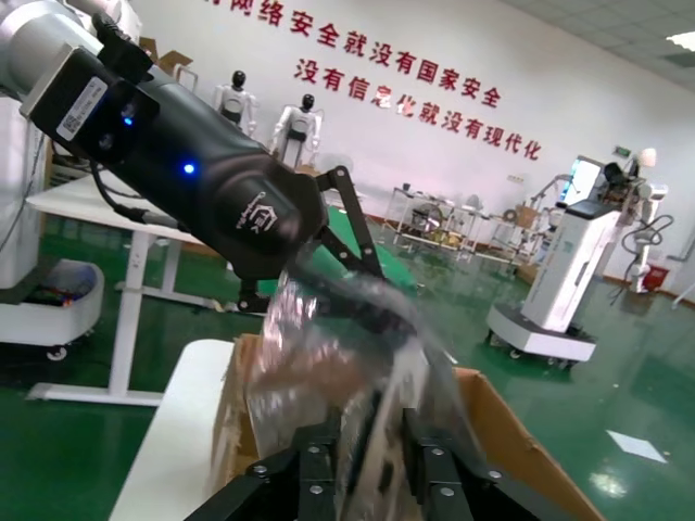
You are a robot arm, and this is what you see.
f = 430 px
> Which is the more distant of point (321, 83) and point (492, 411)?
point (321, 83)
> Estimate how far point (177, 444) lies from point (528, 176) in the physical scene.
roughly 6.9m
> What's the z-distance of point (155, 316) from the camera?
roughly 2.2m
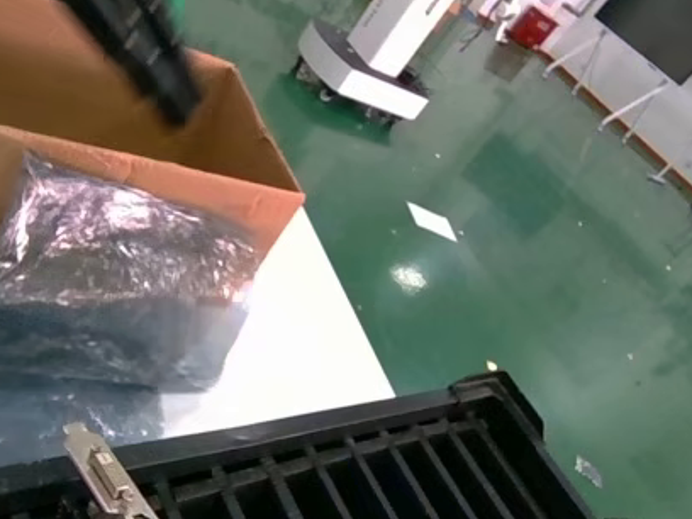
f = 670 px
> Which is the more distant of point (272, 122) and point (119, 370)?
point (272, 122)
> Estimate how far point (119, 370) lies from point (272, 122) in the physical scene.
roughly 2.6m
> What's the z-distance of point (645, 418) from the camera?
roughly 3.0m
